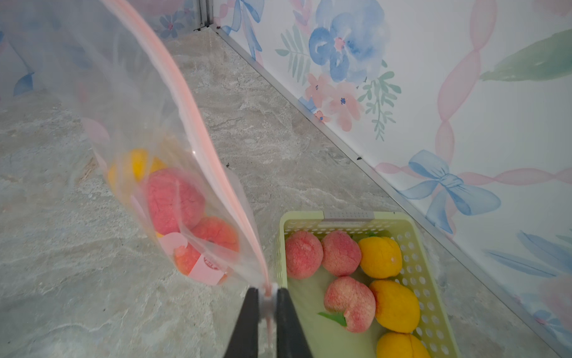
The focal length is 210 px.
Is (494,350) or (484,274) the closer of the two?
(494,350)

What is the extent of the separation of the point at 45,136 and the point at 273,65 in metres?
0.474

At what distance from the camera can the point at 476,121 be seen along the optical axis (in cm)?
33.8

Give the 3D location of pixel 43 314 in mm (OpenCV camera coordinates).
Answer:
(-311, 162, 243)

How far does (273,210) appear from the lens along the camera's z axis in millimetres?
381

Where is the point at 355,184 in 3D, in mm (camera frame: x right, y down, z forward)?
(141, 11, 452)

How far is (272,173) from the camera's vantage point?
1.351ft

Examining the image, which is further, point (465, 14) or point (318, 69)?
point (318, 69)

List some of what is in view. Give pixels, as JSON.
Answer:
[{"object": "zipper", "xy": [190, 122]}]

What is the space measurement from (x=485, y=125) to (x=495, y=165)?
0.064 metres

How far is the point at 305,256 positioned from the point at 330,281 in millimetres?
85

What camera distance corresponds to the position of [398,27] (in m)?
0.338

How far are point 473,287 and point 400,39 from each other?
433 mm

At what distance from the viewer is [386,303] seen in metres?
0.308

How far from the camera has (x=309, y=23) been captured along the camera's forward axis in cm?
41.9

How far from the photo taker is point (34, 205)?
28.7 cm

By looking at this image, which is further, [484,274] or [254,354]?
[484,274]

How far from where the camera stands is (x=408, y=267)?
34.1 centimetres
